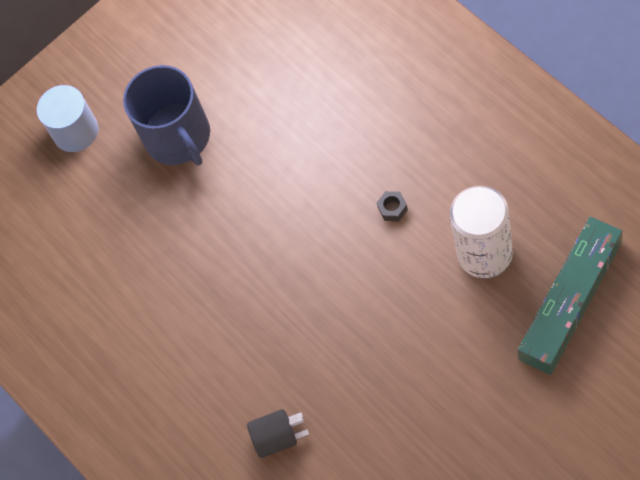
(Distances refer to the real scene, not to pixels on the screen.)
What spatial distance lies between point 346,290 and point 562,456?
324 mm

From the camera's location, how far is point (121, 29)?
82.62 inches

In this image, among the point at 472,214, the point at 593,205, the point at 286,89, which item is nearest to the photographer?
the point at 472,214

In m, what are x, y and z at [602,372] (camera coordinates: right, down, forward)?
(0.322, 0.151, 1.811)

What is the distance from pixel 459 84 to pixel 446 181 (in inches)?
5.32

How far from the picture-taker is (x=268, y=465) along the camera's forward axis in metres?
1.826

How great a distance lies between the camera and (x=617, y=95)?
112.69 inches

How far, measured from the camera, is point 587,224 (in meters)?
1.848

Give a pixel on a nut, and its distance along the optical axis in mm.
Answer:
(388,199), 1930 mm

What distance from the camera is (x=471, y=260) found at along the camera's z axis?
1834 mm

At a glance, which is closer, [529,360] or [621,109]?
[529,360]

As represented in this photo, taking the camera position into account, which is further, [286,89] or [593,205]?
[286,89]

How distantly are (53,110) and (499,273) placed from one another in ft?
1.939

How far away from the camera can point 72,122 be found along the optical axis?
1974mm

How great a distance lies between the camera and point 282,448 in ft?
5.941

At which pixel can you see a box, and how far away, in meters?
(570, 295), 1.816 meters

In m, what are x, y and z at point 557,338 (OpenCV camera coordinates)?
(0.268, 0.111, 1.798)

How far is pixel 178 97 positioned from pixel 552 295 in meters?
0.545

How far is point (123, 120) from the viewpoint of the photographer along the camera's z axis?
80.37 inches
